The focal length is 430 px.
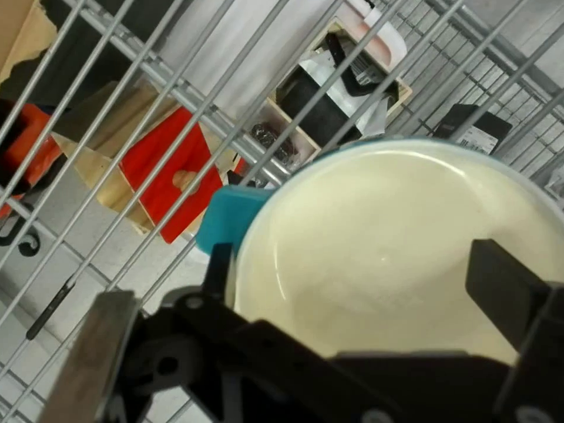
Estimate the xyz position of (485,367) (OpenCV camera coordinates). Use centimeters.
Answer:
(4.4, 3.4, 9.4)

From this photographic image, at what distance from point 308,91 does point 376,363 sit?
50.9 cm

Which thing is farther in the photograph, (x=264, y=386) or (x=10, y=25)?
(x=10, y=25)

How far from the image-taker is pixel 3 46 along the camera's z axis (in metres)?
0.219

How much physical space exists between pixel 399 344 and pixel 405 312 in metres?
0.014

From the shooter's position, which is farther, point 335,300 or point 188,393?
point 335,300

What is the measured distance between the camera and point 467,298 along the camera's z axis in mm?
179

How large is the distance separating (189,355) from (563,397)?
83mm

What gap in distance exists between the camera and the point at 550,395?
0.076 m

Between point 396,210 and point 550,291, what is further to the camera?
point 396,210

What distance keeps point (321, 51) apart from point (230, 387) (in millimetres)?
527

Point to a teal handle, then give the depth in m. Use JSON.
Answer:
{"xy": [227, 214], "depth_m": 0.167}

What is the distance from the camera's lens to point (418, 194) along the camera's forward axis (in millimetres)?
171

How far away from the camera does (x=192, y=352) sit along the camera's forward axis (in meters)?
0.113

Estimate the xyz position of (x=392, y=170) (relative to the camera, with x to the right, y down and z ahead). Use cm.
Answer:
(4.3, -1.6, 16.7)

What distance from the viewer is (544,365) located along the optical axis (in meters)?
0.085

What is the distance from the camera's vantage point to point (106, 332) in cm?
10.2

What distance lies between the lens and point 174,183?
1.341 feet

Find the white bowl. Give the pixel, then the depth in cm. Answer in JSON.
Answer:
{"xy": [388, 241], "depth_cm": 18.1}
